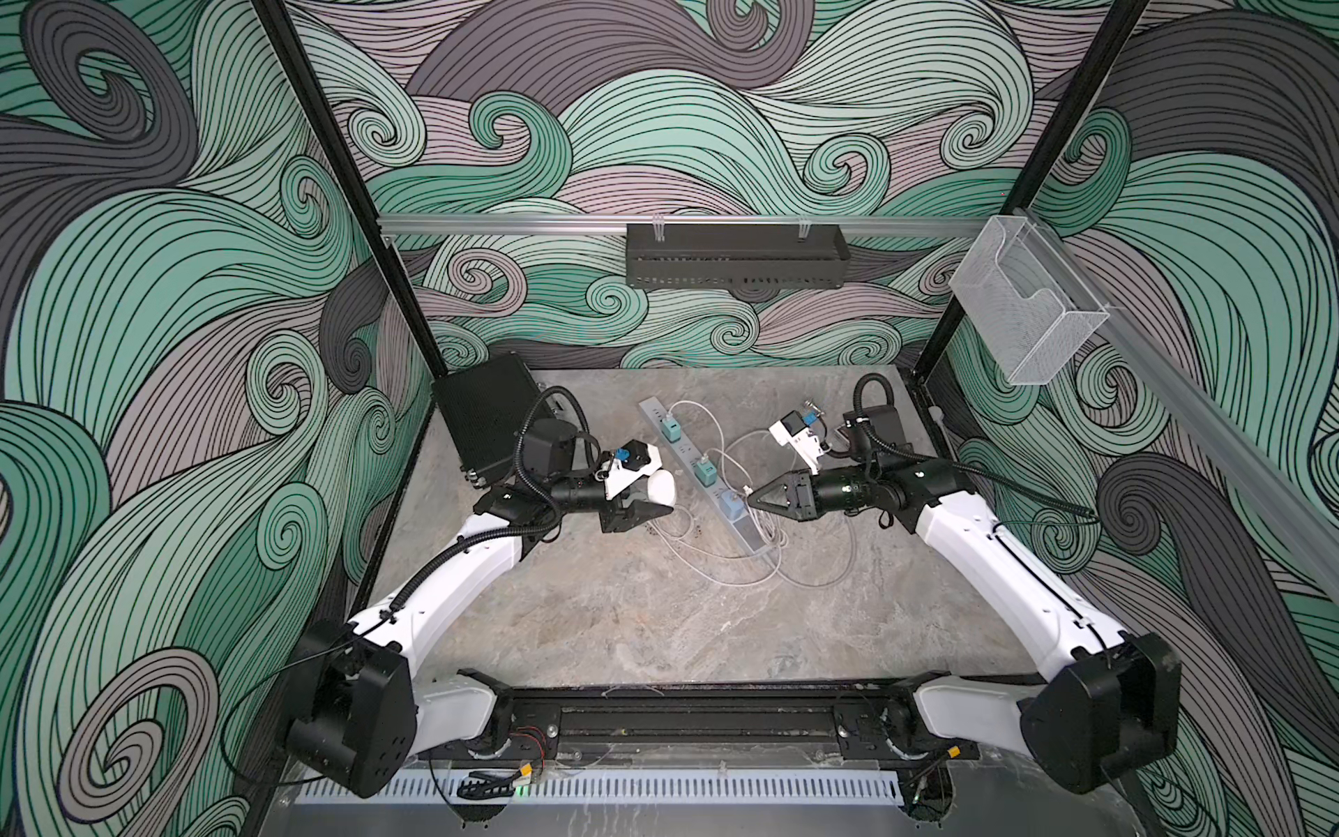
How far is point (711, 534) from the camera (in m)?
0.964
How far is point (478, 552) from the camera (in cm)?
52.6
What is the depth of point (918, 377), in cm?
126.7
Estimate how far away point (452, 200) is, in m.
0.954
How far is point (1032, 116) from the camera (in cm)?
83.5
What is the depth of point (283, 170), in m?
0.760
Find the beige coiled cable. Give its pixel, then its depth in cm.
(770, 584), 89.9 cm
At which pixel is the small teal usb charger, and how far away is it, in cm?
(672, 432), 103.5 cm
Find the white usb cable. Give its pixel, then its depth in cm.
(780, 553), 93.0 cm
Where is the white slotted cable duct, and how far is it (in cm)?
(515, 788), 70.8 cm
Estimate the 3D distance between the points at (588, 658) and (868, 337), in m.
0.930
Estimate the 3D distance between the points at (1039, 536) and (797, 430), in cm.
56.5
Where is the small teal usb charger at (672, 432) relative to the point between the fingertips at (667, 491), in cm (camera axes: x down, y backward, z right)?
-7.8, -27.7, 1.5
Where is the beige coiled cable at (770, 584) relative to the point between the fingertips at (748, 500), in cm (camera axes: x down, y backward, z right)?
17.7, -16.3, 6.8
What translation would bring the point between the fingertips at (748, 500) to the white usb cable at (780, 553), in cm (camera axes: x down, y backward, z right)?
13.0, -19.3, 9.3
